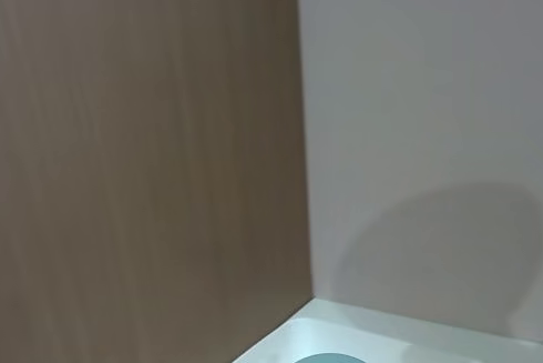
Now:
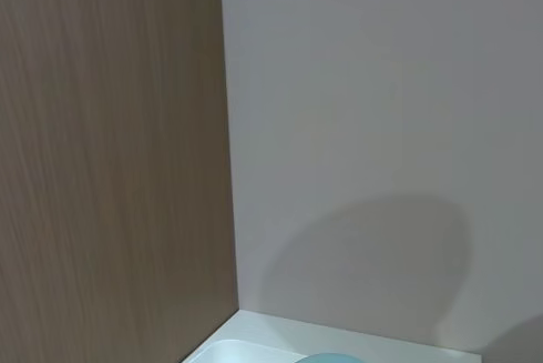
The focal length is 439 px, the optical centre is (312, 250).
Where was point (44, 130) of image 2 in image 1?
[149, 128]
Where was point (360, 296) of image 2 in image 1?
[431, 286]
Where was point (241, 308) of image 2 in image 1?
[316, 295]
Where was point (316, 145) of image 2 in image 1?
[387, 138]
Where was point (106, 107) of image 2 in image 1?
[198, 107]
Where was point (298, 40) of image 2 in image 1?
[369, 38]
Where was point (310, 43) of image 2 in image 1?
[381, 41]
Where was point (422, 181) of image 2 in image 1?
[494, 169]
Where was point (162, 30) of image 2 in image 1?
[245, 38]
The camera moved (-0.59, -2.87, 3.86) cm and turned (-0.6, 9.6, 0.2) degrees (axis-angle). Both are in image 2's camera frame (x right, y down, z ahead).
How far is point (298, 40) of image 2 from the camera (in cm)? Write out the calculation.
In image 1: (369, 38)
Lens distortion: small
Corrected for the turn = (369, 38) rotated by (0.6, -9.6, -0.2) degrees = (294, 34)
Disparity in y = 34 - 40 = -6 px, too small to triangulate
Depth by eye ≈ 70.8 cm
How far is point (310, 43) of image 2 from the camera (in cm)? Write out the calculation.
In image 1: (381, 41)
Lens distortion: small
Corrected for the turn = (381, 41) rotated by (0.6, -9.6, -0.2) degrees = (306, 38)
Disparity in y = 38 - 43 = -5 px, too small to triangulate
Depth by eye ≈ 70.3 cm
